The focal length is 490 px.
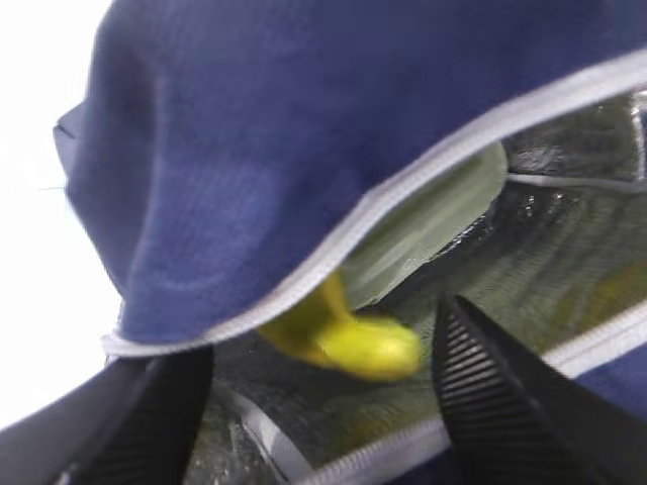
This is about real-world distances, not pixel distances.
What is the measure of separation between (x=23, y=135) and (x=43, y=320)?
0.301 ft

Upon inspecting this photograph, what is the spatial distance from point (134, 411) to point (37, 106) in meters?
0.229

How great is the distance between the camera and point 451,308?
10.8cm

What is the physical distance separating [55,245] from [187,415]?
179 millimetres

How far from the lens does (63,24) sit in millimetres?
264

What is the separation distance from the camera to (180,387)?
0.097m

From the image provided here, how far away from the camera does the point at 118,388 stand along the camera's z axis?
0.079 meters

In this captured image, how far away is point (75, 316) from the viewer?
0.797 ft

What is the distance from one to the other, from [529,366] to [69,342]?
8.81 inches

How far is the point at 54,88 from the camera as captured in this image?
0.842 feet

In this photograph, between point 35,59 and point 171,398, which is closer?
point 171,398

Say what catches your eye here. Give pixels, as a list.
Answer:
- banana (344, 338)

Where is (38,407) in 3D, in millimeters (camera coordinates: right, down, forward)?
(-133, 85, 231)

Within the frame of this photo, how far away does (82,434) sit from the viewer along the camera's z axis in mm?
67

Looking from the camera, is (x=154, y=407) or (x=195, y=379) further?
(x=195, y=379)

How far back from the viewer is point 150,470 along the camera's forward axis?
82mm

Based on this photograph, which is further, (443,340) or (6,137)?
(6,137)

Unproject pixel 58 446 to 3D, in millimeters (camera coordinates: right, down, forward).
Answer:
(-34, 29, 64)
